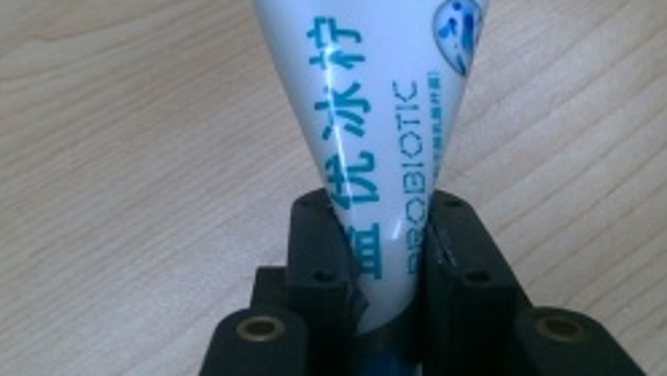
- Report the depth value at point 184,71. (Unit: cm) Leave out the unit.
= 18
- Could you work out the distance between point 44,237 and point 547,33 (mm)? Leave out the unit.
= 162
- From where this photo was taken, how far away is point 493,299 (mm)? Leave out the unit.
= 78
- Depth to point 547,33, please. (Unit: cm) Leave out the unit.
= 18
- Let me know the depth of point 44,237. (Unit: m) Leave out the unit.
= 0.17
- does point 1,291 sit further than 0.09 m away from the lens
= yes
